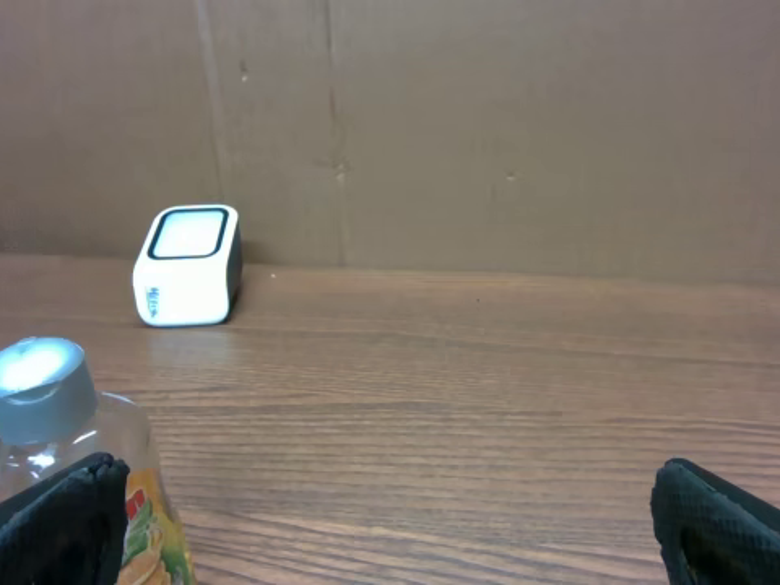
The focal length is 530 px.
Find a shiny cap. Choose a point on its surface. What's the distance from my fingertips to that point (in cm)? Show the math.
Where the fingertips would meet: pixel (400, 483), depth ≈ 9.5 cm
Shiny cap: pixel (36, 389), depth ≈ 17.4 cm
Ahead = object depth − fingertip depth = 17.4 − 9.5 = 7.9 cm
Right of the fingertips ≈ -12.1 cm
Down from the fingertips ≈ -0.2 cm
Distance = √(ahead² + right² + down²) = √(7.9² + (-12.1)² + (-0.2)²) = 14.5 cm
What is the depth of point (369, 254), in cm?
64.6
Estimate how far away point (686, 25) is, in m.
0.499
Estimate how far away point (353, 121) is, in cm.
58.3
